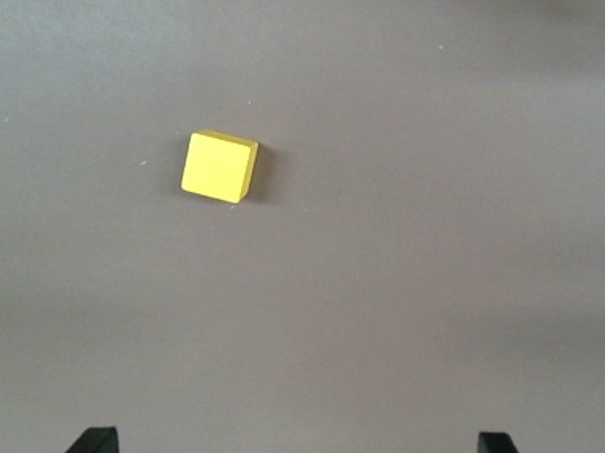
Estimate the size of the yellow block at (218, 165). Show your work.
Actual size ≈ 5.5 cm
Opposite edges: (186, 157), (250, 173)
Size in the image = √((250 - 186)² + (173 - 157)²) = 66 px
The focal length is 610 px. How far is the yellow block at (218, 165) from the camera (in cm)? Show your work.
Depth = focal length · actual size / size in the image = 610 · 5.5 / 66 = 50.8 cm
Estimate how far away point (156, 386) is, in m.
0.604
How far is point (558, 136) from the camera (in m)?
0.538
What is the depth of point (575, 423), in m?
0.598
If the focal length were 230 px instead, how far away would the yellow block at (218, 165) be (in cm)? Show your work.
Depth = focal length · actual size / size in the image = 230 · 5.5 / 66 = 19.2 cm
